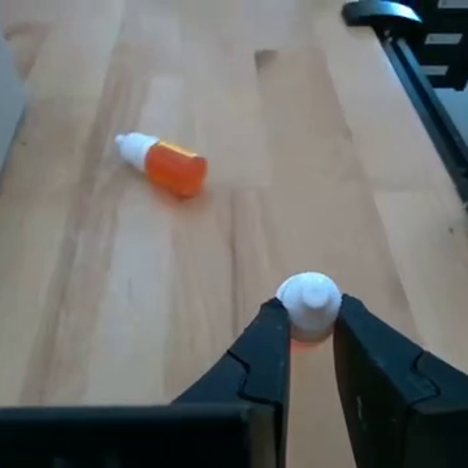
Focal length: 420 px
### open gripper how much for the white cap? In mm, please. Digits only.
14

